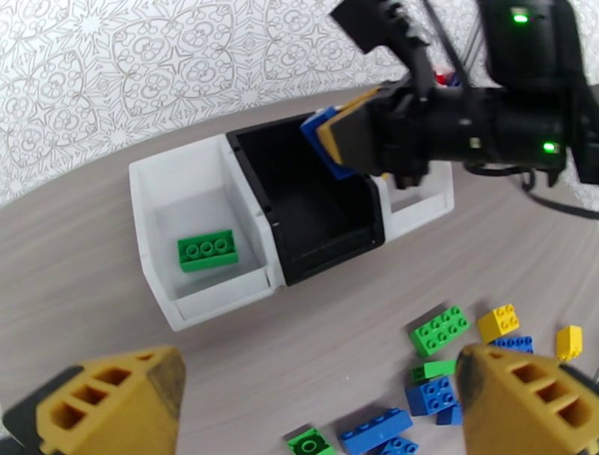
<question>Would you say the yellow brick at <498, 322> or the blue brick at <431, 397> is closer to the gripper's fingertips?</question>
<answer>blue brick</answer>
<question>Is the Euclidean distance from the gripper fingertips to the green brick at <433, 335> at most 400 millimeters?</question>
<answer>yes</answer>
